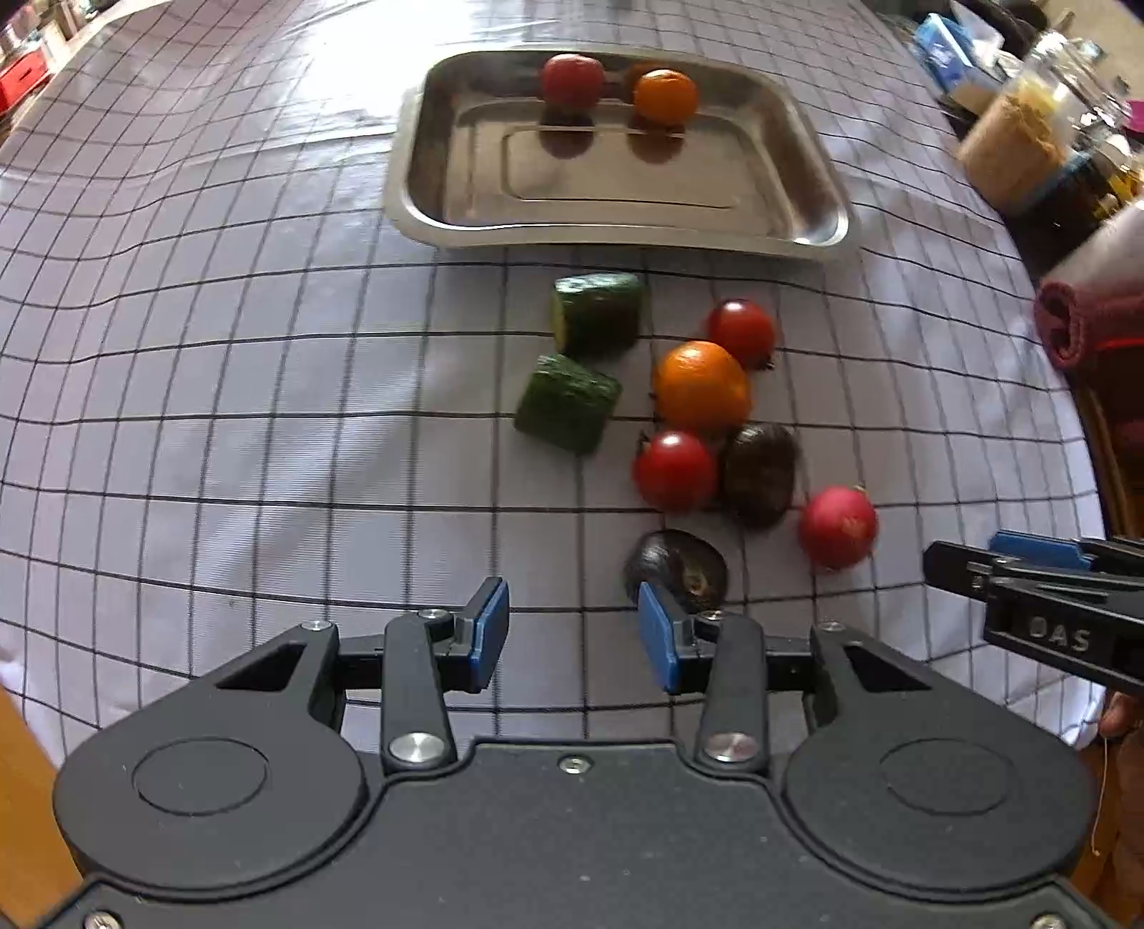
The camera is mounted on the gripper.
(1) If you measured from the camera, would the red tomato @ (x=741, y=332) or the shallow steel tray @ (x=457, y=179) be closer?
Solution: The red tomato is closest.
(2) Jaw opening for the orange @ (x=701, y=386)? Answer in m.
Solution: Just about 0.041 m.
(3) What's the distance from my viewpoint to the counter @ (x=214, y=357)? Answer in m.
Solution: It's about 0.223 m away.
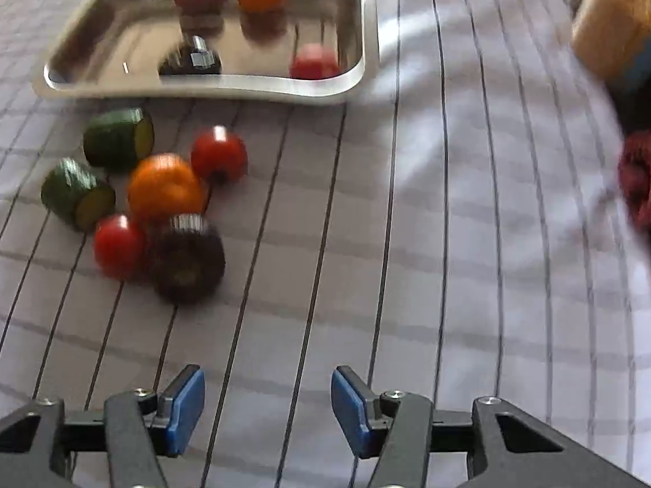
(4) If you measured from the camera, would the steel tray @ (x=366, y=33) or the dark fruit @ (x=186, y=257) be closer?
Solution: The dark fruit is closest.
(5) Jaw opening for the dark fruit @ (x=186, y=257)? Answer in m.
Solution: Just about 0.040 m.
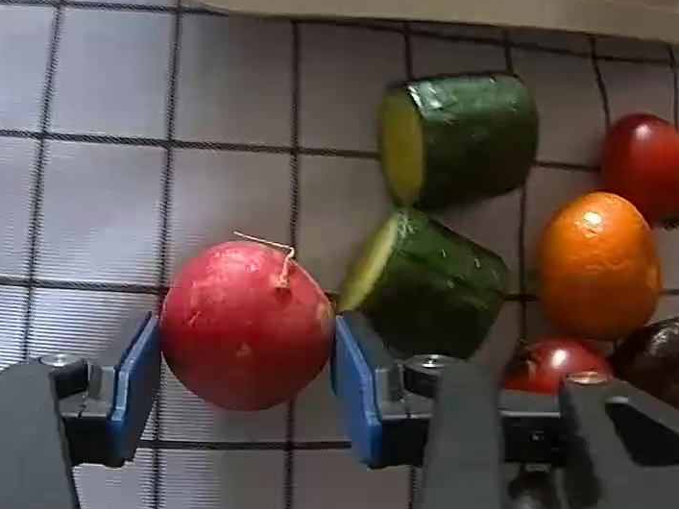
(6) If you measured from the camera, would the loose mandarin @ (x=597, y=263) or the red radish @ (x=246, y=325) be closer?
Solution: The red radish is closest.
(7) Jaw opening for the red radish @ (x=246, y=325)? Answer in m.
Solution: Just about 0.037 m.
